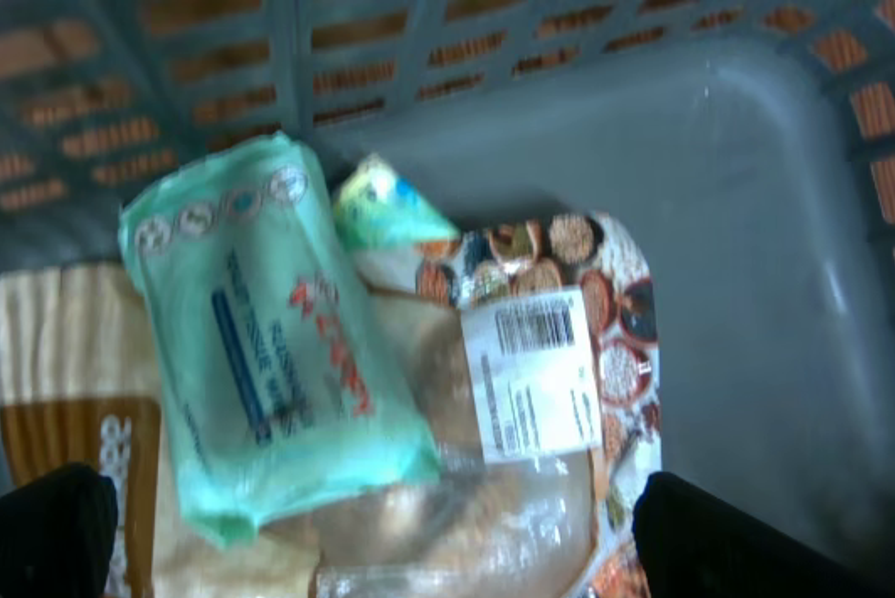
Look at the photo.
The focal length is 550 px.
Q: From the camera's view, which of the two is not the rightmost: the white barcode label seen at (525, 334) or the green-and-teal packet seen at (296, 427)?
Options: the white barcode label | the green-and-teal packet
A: the green-and-teal packet
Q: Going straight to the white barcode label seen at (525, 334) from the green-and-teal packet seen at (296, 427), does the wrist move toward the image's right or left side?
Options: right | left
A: right
